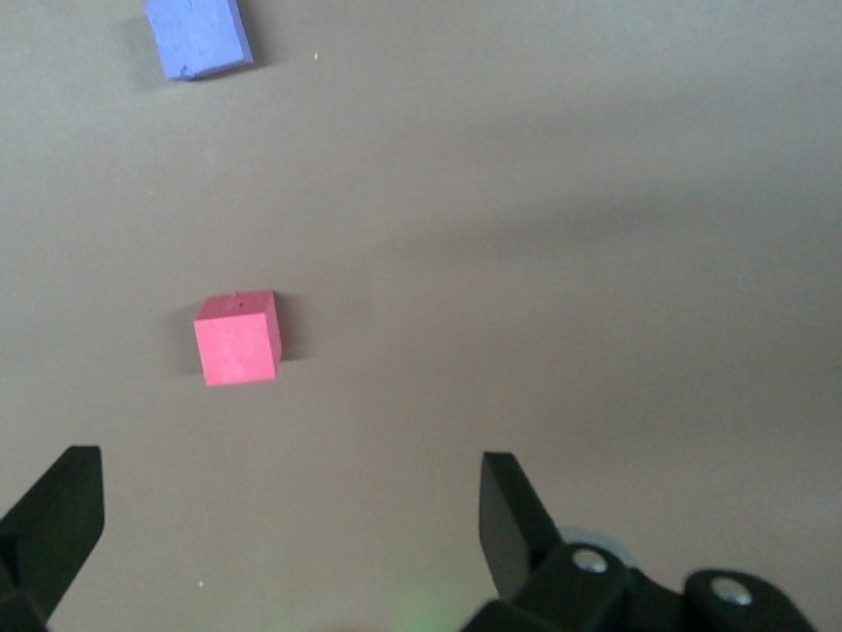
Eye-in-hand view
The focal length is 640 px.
If a plan requires the purple-blue cube near 199,30 to be right of the gripper in the camera view, is that requirement met?
No
Which way should the gripper drift, left or right, to bump into the red-pink cube near 237,339?
Left
